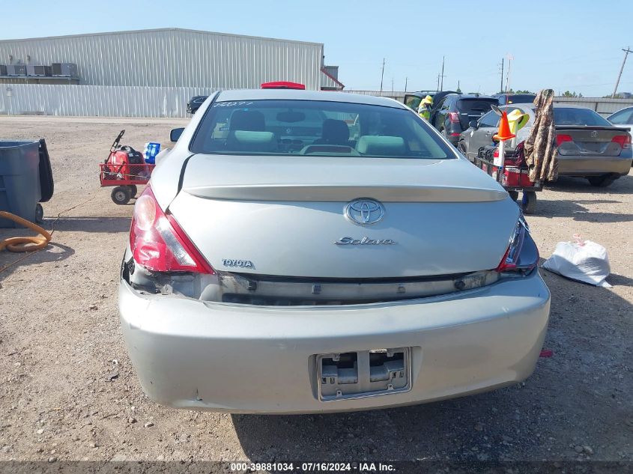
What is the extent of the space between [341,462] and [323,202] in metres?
1.15

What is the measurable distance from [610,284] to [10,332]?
460 centimetres

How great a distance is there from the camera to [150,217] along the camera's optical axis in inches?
84.2

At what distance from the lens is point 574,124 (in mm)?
8656

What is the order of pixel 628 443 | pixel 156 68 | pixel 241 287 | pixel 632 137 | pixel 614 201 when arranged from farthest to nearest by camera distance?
pixel 156 68
pixel 632 137
pixel 614 201
pixel 628 443
pixel 241 287

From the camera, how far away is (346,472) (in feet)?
7.28

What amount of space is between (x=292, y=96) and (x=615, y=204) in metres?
6.48

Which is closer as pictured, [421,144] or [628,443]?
[628,443]

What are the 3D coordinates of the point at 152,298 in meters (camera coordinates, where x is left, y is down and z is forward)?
(0.63, 0.24, 1.99)

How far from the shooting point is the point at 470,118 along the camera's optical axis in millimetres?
12547

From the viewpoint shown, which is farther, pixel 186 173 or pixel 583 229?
pixel 583 229

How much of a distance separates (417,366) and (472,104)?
1195 cm

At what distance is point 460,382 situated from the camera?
81.4 inches

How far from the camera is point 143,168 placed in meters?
7.45

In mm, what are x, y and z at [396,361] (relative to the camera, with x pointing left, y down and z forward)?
(-308, 478, 1986)

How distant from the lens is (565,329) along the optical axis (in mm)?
3545

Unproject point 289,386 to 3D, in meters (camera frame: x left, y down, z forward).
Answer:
(0.10, 0.55, 1.91)

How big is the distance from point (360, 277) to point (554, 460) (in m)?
1.25

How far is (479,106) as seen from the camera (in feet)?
42.0

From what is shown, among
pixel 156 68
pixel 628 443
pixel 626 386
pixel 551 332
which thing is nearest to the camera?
pixel 628 443

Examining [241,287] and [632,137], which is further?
[632,137]

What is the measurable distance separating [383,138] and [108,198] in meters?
6.03

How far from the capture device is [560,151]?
26.6ft
